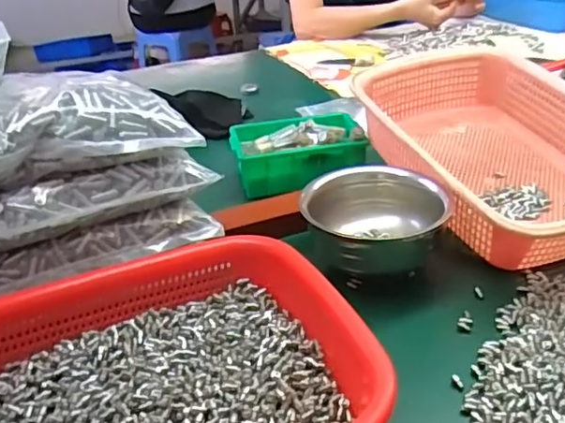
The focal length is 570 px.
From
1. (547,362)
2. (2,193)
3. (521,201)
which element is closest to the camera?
(547,362)

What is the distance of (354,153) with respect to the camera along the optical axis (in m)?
0.621

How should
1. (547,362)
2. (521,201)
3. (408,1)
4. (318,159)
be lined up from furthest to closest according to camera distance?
(408,1) > (318,159) > (521,201) > (547,362)

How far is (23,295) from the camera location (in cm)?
38.2

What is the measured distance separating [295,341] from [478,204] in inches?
7.31

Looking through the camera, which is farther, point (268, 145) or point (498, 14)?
point (498, 14)

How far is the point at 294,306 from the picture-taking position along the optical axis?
396 millimetres

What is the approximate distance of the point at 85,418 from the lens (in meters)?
0.319

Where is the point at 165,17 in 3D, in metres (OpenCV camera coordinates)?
(-0.557, -0.928, 2.737)

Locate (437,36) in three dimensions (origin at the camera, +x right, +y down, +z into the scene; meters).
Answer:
(0.292, -0.330, 1.057)

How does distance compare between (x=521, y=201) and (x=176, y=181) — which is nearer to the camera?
(x=176, y=181)

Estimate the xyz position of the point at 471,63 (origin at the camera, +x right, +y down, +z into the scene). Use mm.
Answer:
(222, -174, 654)

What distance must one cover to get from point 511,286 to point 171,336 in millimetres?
272

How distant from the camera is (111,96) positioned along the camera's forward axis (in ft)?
1.393

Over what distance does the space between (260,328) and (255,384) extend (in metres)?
0.049

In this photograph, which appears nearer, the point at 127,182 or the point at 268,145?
the point at 127,182

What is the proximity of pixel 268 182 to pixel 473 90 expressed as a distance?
0.274 m

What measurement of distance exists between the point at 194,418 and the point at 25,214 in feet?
0.660

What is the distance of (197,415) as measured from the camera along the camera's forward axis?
30.9cm

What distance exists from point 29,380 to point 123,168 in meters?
0.162

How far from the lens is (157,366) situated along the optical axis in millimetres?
359

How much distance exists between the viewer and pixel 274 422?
0.312 m

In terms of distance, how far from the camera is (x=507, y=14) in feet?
3.778
